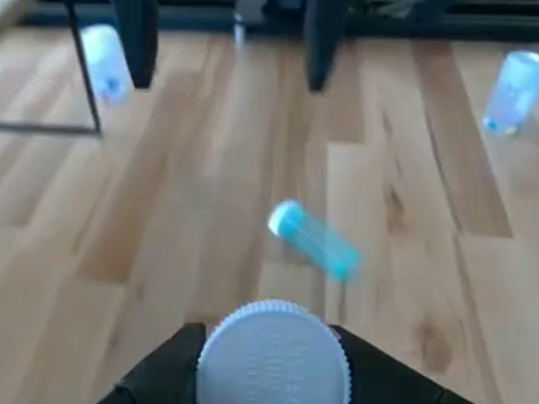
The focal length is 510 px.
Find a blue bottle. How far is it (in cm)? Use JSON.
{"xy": [295, 226], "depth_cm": 35.0}
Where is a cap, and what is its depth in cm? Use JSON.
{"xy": [271, 365], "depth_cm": 8.7}
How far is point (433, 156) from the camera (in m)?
0.422
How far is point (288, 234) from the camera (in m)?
0.355
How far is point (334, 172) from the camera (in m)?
0.413
